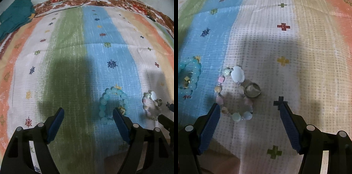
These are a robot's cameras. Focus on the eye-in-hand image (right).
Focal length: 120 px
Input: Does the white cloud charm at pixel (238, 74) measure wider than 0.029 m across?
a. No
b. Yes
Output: a.
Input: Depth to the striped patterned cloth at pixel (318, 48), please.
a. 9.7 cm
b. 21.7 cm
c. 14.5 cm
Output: c.
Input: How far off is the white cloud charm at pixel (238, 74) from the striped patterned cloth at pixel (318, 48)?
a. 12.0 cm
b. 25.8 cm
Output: a.
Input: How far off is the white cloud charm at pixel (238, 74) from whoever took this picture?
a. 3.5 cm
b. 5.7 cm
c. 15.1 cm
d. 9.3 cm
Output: c.
